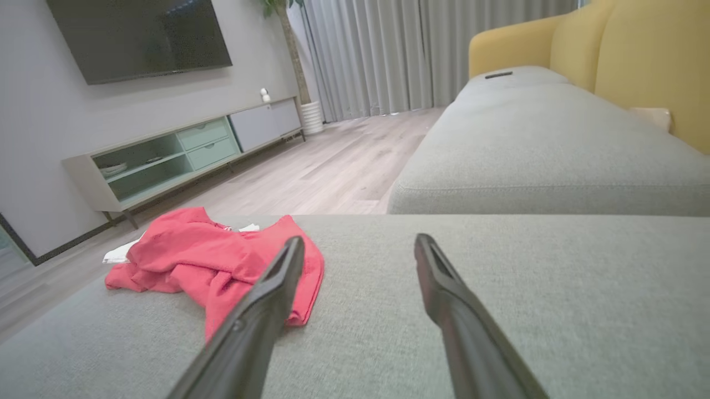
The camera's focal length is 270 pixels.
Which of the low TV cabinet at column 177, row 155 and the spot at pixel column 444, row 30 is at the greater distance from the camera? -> spot at pixel column 444, row 30
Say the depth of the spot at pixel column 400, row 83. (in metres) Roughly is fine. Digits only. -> 3.40
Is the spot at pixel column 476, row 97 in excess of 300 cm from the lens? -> No
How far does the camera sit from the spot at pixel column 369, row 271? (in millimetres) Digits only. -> 274
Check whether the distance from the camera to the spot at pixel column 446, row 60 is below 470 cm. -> Yes
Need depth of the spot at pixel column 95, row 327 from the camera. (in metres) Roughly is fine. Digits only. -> 0.30
